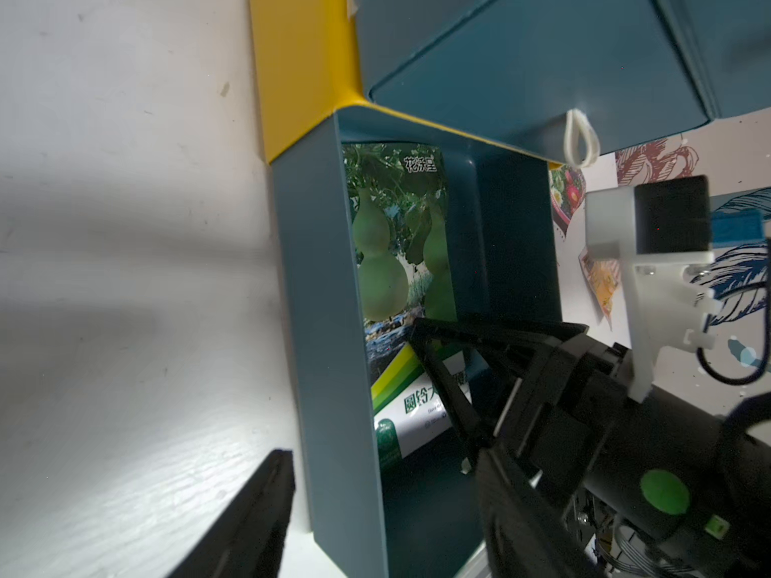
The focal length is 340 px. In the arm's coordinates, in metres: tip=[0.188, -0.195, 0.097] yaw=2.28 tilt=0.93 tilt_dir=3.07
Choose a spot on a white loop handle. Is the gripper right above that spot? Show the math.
White loop handle: at (576, 126)
Spot straight below the gripper: (260, 406)
Error right in the image: about 0.081 m
Error up in the image: about 0.113 m
Image right, in the arm's axes = (cos(yaw), sin(yaw)) = (cos(2.28), sin(2.28)) = (-0.651, 0.759)
Image up, in the arm's axes = (-sin(yaw), cos(yaw)) = (-0.759, -0.651)
Move = error right * image right + error up * image up = 0.081 * (-0.651, 0.759) + 0.113 * (-0.759, -0.651) = (-0.138, -0.012) m
New position = tip + move = (0.188, -0.195) + (-0.138, -0.012) = (0.050, -0.207) m
Length of the move = sqrt((-0.138)^2 + (-0.012)^2) = 0.139 m
Lined up (within 0.02 m)? 0.139 >= 0.02, so no
